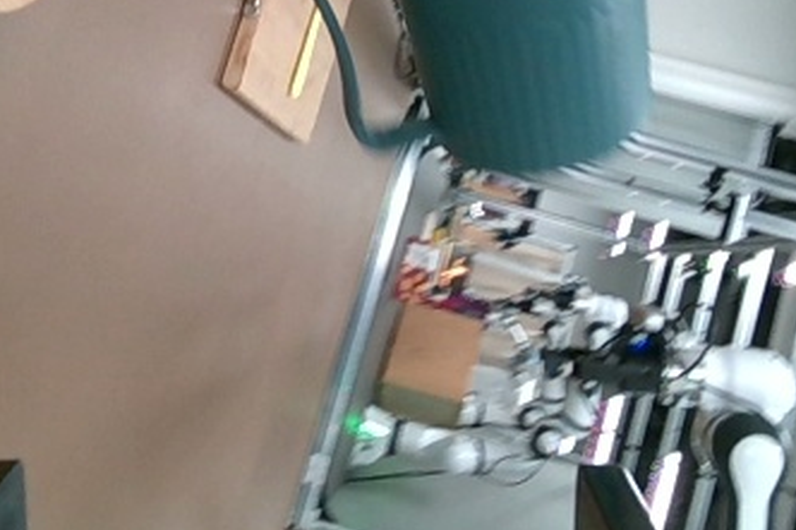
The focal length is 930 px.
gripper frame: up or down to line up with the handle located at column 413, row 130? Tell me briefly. The gripper should go up.
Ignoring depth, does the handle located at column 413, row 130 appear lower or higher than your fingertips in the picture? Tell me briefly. The handle located at column 413, row 130 is higher in the picture.
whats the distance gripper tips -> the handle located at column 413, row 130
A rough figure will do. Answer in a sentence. The handle located at column 413, row 130 sits 18 cm from the gripper's fingertips.
